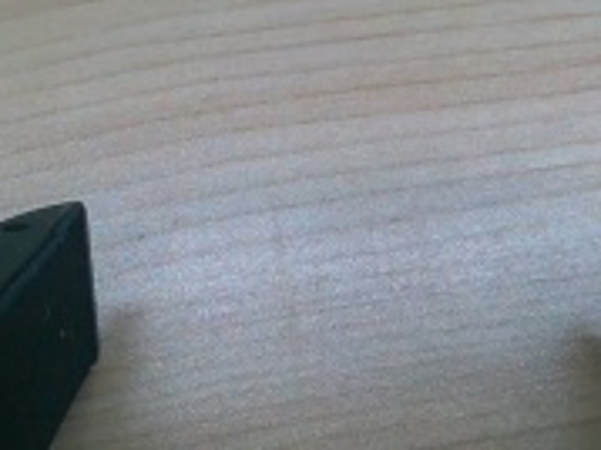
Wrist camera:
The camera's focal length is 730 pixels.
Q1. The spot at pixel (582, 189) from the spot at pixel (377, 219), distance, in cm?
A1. 3.4

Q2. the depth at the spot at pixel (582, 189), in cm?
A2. 11.7

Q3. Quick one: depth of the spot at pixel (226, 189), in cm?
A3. 11.7

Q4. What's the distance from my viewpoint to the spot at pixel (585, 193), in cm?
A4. 11.7

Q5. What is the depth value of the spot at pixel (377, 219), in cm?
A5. 11.4

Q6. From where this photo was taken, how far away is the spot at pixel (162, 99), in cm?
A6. 12.5

